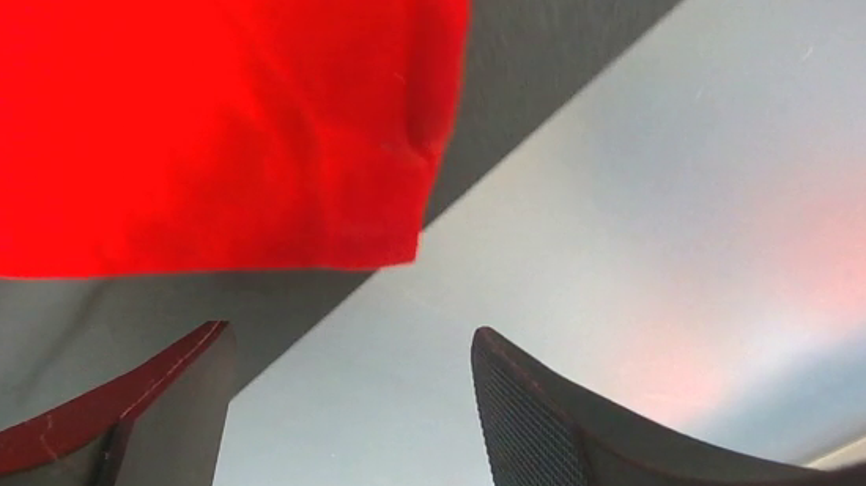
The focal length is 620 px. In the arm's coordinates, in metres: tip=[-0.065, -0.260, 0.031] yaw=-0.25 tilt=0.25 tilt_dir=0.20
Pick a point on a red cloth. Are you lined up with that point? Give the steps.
Red cloth: pixel (170, 76)
Going straight down, the gripper lands at: (330, 276)
Offset right in the picture: about -0.028 m
Offset up in the picture: about 0.063 m
Picture right, in the arm's axes = (cos(yaw), sin(yaw)) = (cos(-0.25), sin(-0.25)) = (0.969, -0.247)
Picture up, in the arm's axes = (-sin(yaw), cos(yaw)) = (0.247, 0.969)
Move = offset right * picture right + offset up * picture up = -0.028 * (0.969, -0.247) + 0.063 * (0.247, 0.969) = (-0.012, 0.068) m
New position = tip + move = (-0.065, -0.260) + (-0.012, 0.068) = (-0.077, -0.192) m
Distance to move = sqrt((-0.012)^2 + 0.068^2) = 0.069 m
Lined up (within 0.02 m)? 0.069 >= 0.02, so no
